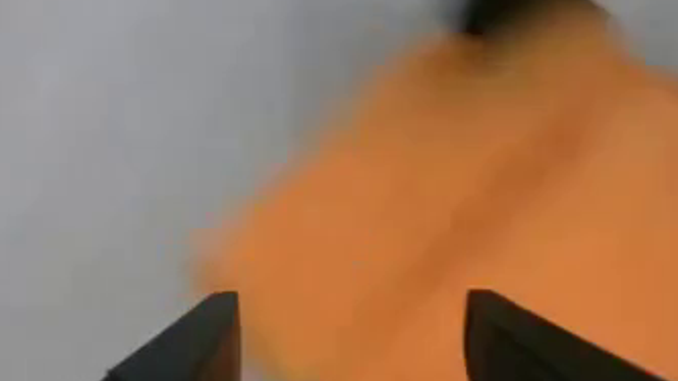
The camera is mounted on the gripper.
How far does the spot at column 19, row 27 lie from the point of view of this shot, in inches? Approximately 9.6 in.
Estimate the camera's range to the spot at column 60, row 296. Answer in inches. Approximately 8.0 in.
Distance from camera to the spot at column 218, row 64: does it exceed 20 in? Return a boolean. False
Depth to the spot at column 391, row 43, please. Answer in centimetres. Approximately 23.9 cm.
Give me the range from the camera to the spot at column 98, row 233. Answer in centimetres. Approximately 21.0 cm.
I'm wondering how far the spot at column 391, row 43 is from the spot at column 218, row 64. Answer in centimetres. Approximately 6.2 cm.
